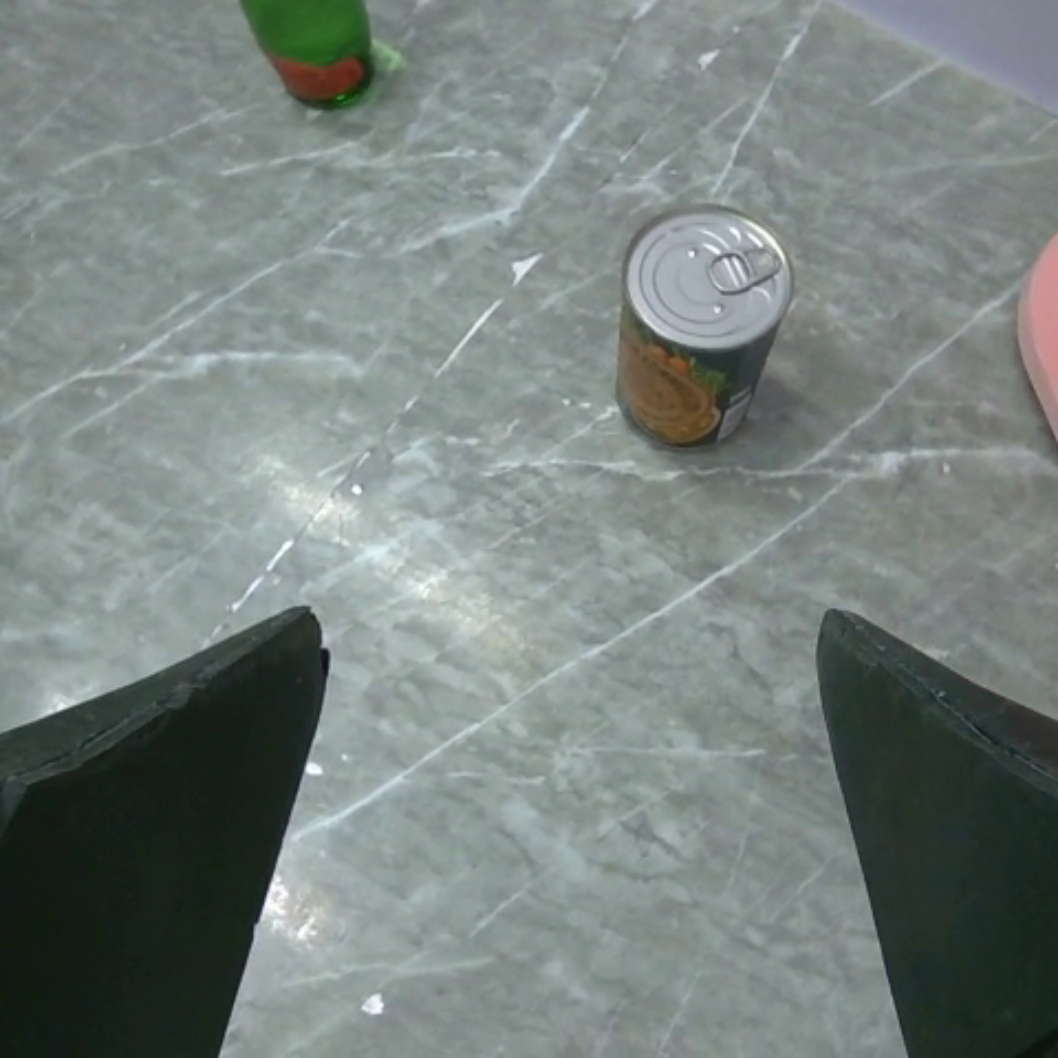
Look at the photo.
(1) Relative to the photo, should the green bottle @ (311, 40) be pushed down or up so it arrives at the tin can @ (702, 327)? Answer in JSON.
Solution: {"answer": "down"}
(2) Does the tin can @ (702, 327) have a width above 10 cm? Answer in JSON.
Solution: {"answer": false}
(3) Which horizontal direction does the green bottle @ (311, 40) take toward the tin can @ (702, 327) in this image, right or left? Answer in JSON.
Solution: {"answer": "right"}
